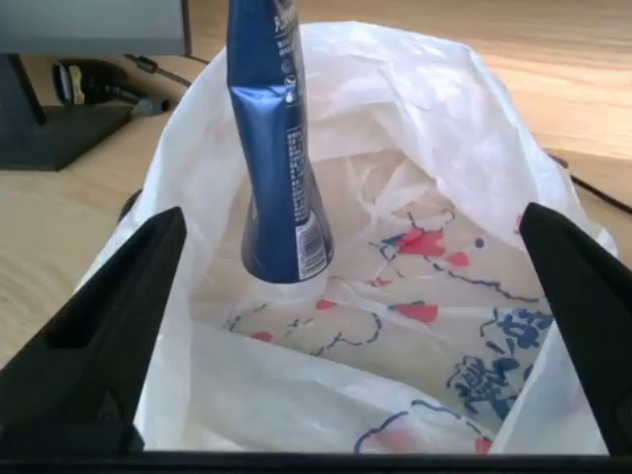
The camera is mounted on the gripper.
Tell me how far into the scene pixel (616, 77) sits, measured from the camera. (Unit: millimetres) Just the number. 402
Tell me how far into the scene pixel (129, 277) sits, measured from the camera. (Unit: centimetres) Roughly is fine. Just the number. 9
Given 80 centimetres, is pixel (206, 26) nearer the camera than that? yes
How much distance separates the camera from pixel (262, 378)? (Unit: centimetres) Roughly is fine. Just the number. 22
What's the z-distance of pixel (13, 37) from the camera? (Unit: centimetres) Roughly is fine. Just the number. 46
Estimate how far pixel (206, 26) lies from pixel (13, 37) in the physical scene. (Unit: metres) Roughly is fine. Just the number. 0.20
